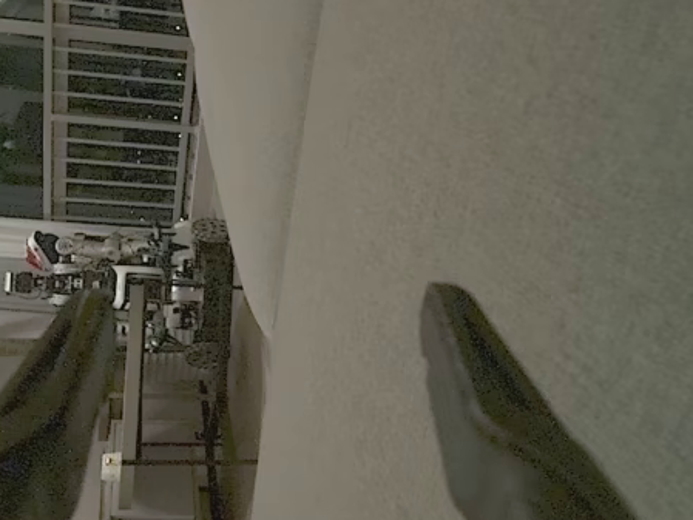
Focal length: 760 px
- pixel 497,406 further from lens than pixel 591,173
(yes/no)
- no
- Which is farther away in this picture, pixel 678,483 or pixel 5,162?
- pixel 5,162
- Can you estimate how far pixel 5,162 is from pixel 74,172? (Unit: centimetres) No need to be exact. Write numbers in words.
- thirty-nine centimetres
